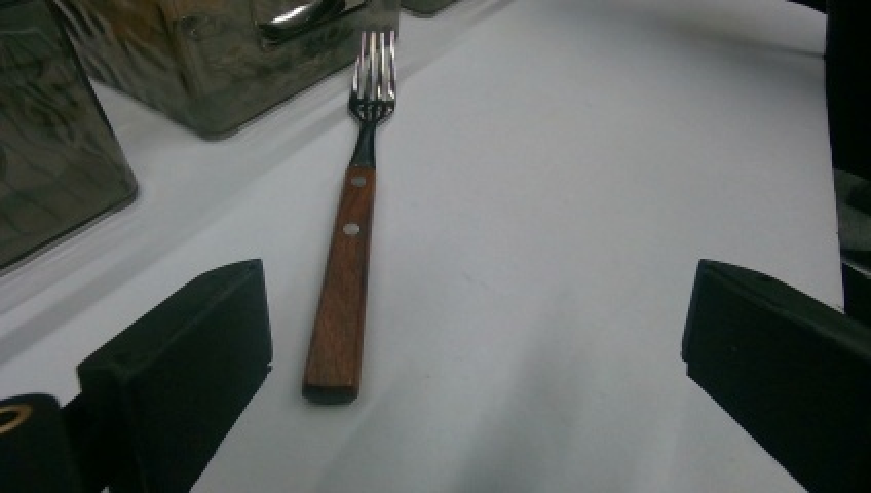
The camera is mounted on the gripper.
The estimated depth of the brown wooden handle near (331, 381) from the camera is 5.0 in.
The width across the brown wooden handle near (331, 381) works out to 0.6 in.
